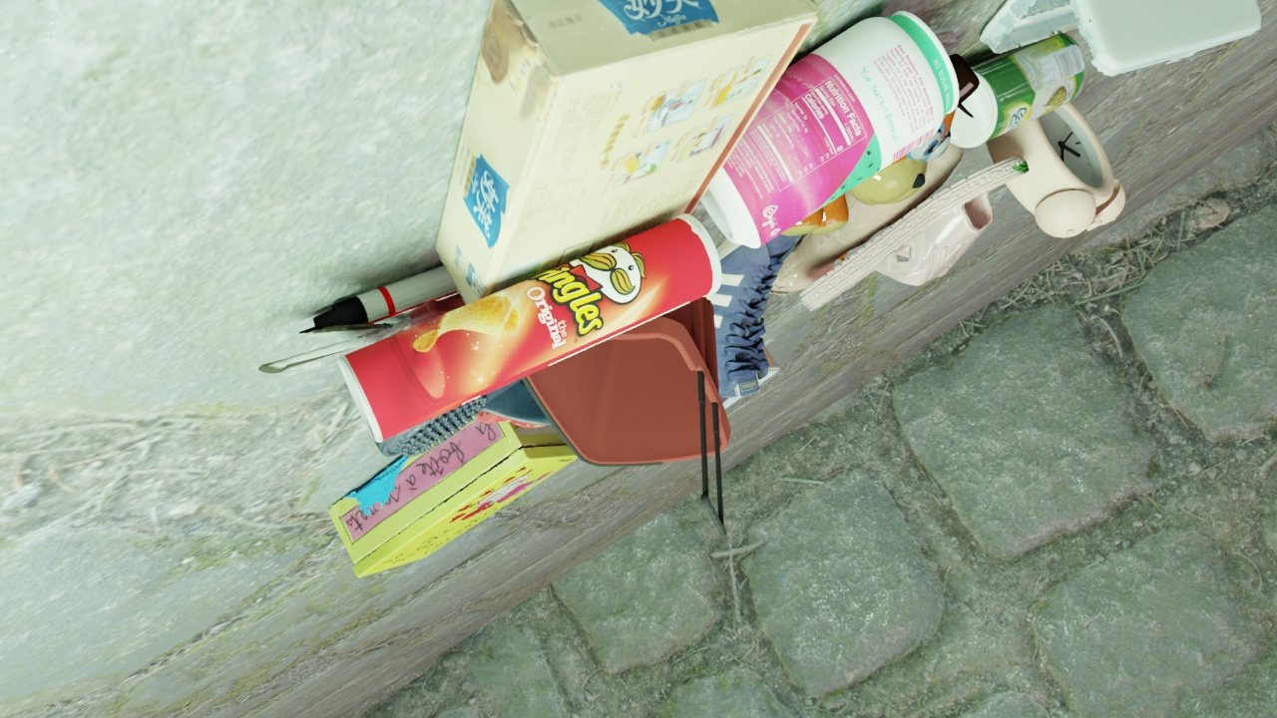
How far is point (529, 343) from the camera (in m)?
0.490
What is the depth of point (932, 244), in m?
0.821
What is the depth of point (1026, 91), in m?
0.746
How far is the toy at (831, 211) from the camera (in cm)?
69.9
